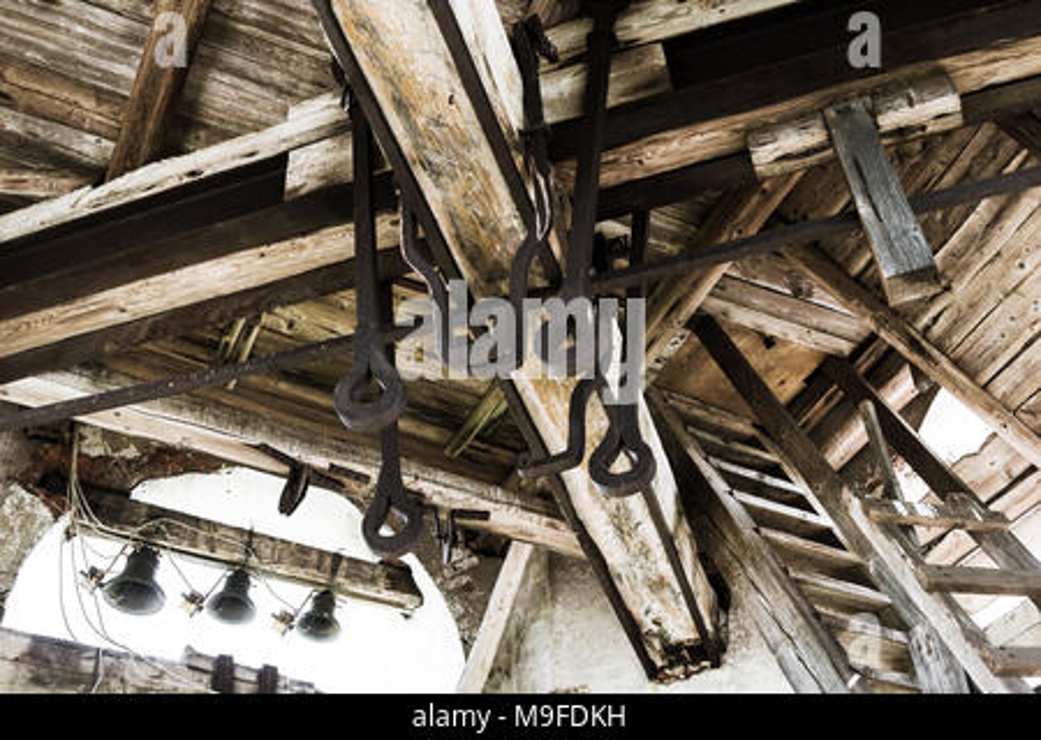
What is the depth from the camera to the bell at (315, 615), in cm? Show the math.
Edge pixels: (321, 589), (321, 641)
Actual span across the view ≈ 27.9 cm
Apparent span = 641 − 589 = 52 px
Focal length ≈ 950 px
Depth = focal length × actual span ÷ apparent span = 950 × 27.9 ÷ 52 = 509.7 cm
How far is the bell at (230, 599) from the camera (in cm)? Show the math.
Edge pixels: (236, 568), (236, 624)
Actual span across the view ≈ 28.7 cm
Apparent span = 624 − 568 = 56 px
Depth = focal length × actual span ÷ apparent span = 950 × 28.7 ÷ 56 = 486.9 cm
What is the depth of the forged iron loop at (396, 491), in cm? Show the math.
Edge pixels: (398, 426), (371, 551)
Actual span across the view ≈ 31.1 cm
Apparent span = √((398 − 371)² + (551 − 426)²) = 128 px
Depth = focal length × actual span ÷ apparent span = 950 × 31.1 ÷ 128 = 230.8 cm
